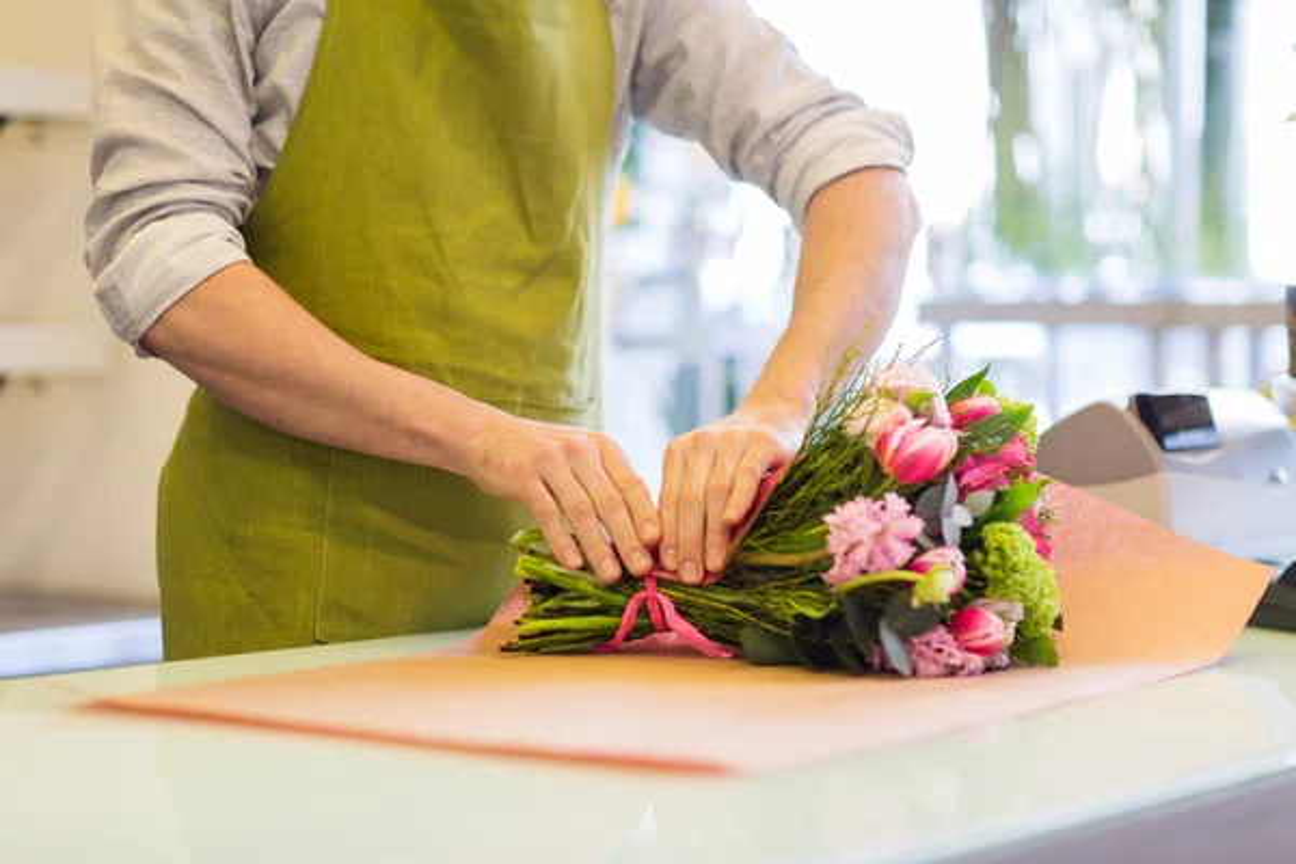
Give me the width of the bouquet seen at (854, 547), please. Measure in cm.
About 20.7 centimetres.
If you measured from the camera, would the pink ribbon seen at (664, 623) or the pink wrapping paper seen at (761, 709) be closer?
The pink wrapping paper.
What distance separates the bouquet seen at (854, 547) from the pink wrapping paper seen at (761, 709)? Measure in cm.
About 17.6 centimetres.
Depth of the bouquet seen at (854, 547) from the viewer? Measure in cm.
About 184.3 centimetres.
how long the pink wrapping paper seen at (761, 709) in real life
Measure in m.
About 0.796 metres.
